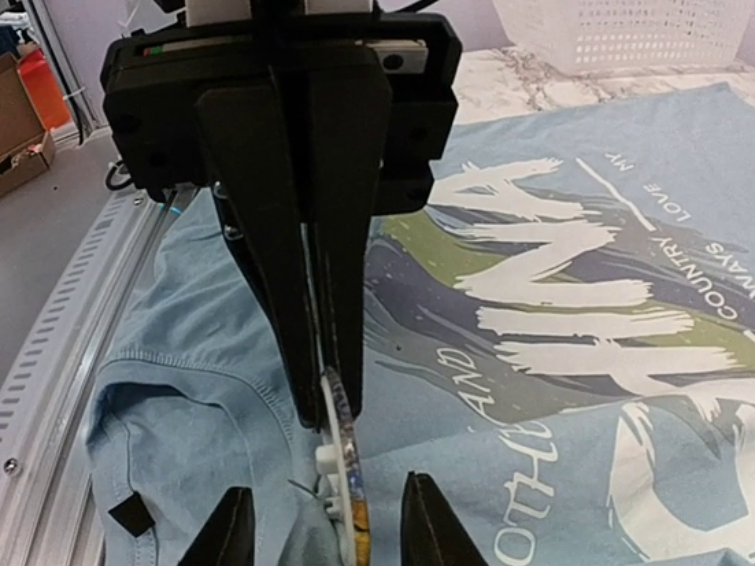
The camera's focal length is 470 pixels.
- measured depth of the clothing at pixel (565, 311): 21 cm
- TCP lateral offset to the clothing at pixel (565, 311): 13 cm right
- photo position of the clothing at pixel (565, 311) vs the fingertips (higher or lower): higher
